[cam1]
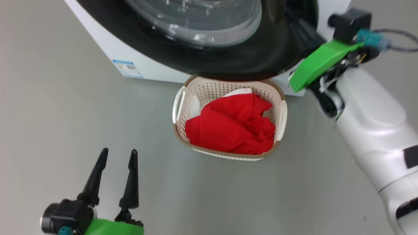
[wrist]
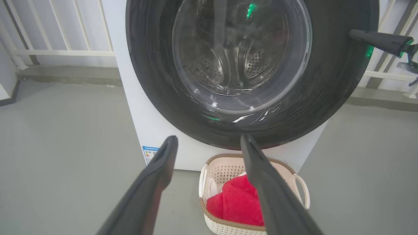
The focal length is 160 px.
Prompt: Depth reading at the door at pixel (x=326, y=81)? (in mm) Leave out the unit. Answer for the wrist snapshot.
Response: 373

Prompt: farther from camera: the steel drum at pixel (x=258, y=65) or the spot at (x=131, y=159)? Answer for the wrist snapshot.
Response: spot at (x=131, y=159)

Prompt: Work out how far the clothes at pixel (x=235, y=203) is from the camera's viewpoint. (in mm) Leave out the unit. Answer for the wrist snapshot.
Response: 466

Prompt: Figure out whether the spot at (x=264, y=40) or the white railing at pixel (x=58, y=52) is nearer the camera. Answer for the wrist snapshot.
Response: spot at (x=264, y=40)

